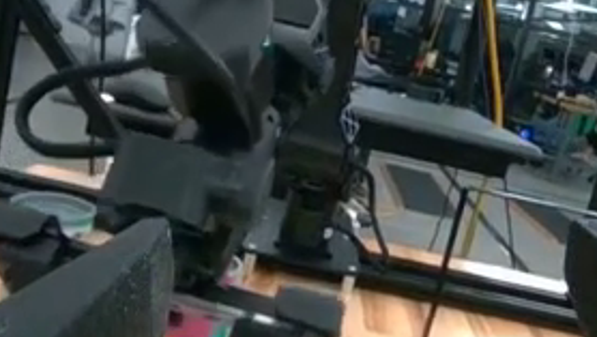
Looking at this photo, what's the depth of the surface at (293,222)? About 0.750 meters.
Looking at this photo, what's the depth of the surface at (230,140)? About 0.347 meters.
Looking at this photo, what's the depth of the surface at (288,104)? About 0.424 meters.
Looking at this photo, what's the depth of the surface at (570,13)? About 4.885 meters.
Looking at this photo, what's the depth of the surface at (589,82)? About 4.903 meters.
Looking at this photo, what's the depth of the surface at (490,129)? About 1.237 meters.
